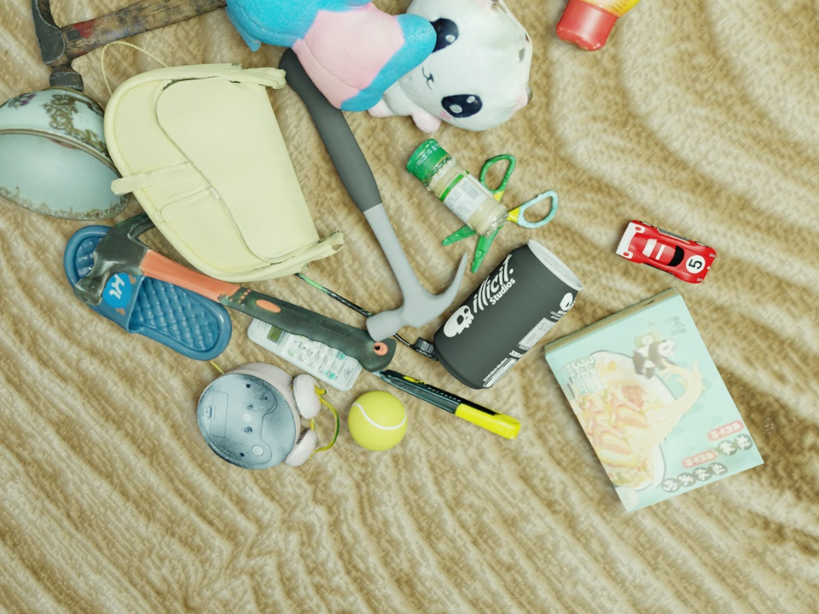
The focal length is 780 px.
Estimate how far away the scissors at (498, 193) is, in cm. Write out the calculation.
Opposite edges: (514, 157), (441, 243)
Real size across the line of sight ≈ 11.4 cm
Size in pixels = √((514 - 441)² + (243 - 157)²) = 113 px
Depth = focal length × real size / size in pixels = 780 × 11.4 / 113 = 78.7 cm
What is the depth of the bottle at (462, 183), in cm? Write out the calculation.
Opposite edges: (416, 149), (499, 227)
Real size across the line of sight ≈ 11.3 cm
Size in pixels = √((499 - 416)² + (227 - 149)²) = 114 px
Depth = focal length × real size / size in pixels = 780 × 11.3 / 114 = 77.3 cm
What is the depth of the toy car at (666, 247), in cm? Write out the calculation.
Opposite edges: (621, 236), (708, 268)
Real size across the line of sight ≈ 9.0 cm
Size in pixels = √((708 - 621)² + (268 - 236)²) = 93 px
Depth = focal length × real size / size in pixels = 780 × 9.0 / 93 = 75.5 cm
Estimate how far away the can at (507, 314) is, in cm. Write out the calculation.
Opposite edges: (560, 260), (449, 372)
Real size across the line of sight ≈ 15.8 cm
Size in pixels = √((560 - 449)² + (372 - 260)²) = 158 px
Depth = focal length × real size / size in pixels = 780 × 15.8 / 158 = 78.0 cm
